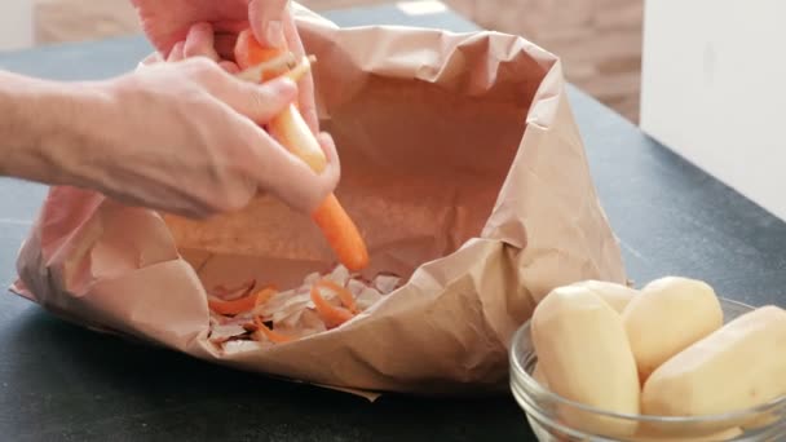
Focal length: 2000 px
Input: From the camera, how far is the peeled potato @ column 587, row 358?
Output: In this image, the depth of the peeled potato @ column 587, row 358 is roughly 1095 millimetres.
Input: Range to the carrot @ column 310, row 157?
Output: Relative to the camera, the carrot @ column 310, row 157 sits at a depth of 1235 millimetres.
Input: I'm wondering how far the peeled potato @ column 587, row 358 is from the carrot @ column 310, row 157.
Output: Between the carrot @ column 310, row 157 and the peeled potato @ column 587, row 358, the distance is 240 millimetres.
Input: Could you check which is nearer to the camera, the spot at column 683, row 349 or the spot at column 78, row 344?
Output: Of the two, the spot at column 683, row 349 and the spot at column 78, row 344, the one nearest the camera is the spot at column 683, row 349.
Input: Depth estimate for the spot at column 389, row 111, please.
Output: The camera sees the spot at column 389, row 111 at a depth of 1470 millimetres.
